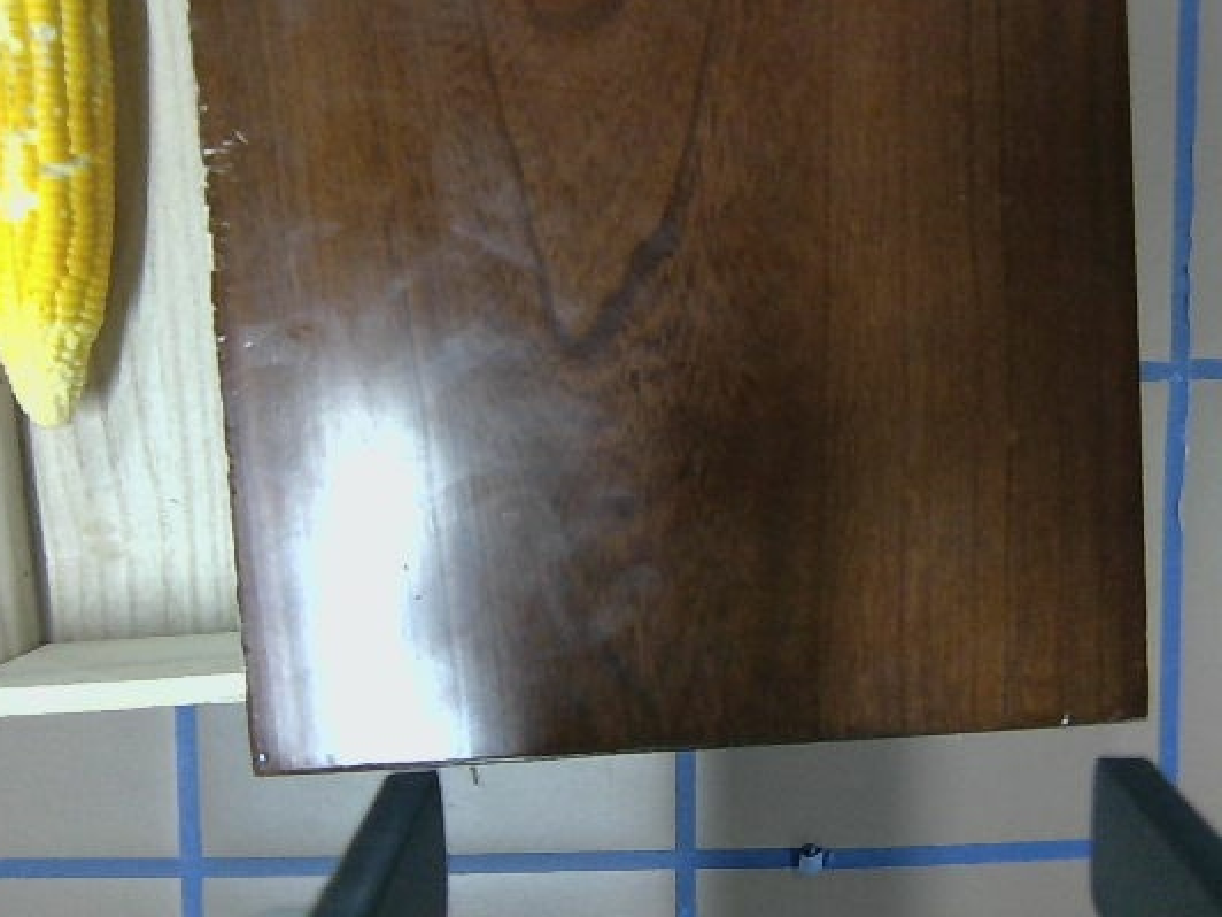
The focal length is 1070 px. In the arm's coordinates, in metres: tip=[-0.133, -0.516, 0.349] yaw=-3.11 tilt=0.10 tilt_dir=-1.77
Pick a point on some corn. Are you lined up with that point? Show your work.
Corn: at (26, 129)
Where the gripper would land: (714, 600)
Offset right in the image ≈ -0.211 m
Offset up in the image ≈ 0.145 m
Image right, in the arm's axes = (cos(yaw), sin(yaw)) = (cos(-3.11), sin(-3.11)) = (-1.000, -0.032)
Image up, in the arm's axes = (-sin(yaw), cos(yaw)) = (0.032, -1.000)
Move = offset right × image right + offset up × image up = -0.211 × (-1.000, -0.032) + 0.145 × (0.032, -1.000) = (0.216, -0.138) m
New position = tip + move = (-0.133, -0.516) + (0.216, -0.138) = (0.083, -0.654) m
Length of the move = √(0.216² + (-0.138)²) = 0.256 m
Lined up (within 0.02 m)? 0.256 ≥ 0.02, so no
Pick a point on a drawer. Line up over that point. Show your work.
Drawer: at (132, 520)
Where the gripper would land: (714, 600)
Offset right in the image ≈ -0.210 m
Offset up in the image ≈ 0.016 m
Image right, in the arm's axes = (cos(yaw), sin(yaw)) = (cos(-3.11), sin(-3.11)) = (-1.000, -0.032)
Image up, in the arm's axes = (-sin(yaw), cos(yaw)) = (0.032, -1.000)
Move = offset right × image right + offset up × image up = -0.210 × (-1.000, -0.032) + 0.016 × (0.032, -1.000) = (0.211, -0.009) m
New position = tip + move = (-0.133, -0.516) + (0.211, -0.009) = (0.078, -0.525) m
Length of the move = √(0.211² + (-0.009)²) = 0.211 m
Already lined up (within 0.02 m)? 0.211 ≥ 0.02, so no
